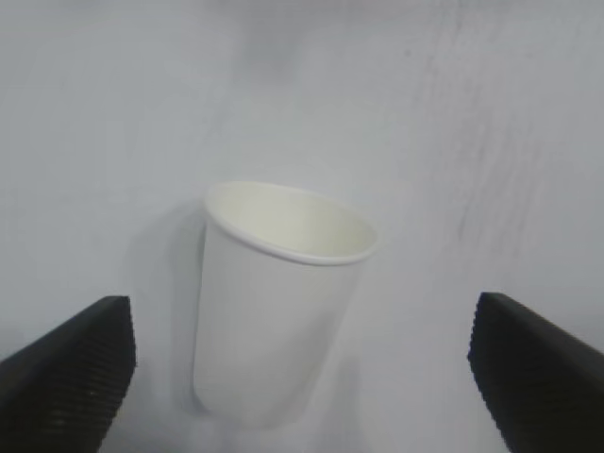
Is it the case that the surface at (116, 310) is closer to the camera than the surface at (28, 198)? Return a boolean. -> true
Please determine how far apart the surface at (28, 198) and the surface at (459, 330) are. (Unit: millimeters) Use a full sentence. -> The segment joining the surface at (28, 198) and the surface at (459, 330) has a length of 201 mm.
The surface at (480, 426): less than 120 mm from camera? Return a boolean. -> false
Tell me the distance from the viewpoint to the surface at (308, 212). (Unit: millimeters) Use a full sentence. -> The range from the camera to the surface at (308, 212) is 215 mm.
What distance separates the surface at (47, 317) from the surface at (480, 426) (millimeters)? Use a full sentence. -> A straight line from the surface at (47, 317) to the surface at (480, 426) would be 205 mm long.
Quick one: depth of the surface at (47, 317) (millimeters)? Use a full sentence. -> Measured from the camera, the surface at (47, 317) is 224 mm away.
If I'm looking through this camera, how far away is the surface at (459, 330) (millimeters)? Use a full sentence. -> Along the camera's viewing axis, the surface at (459, 330) is 222 mm out.
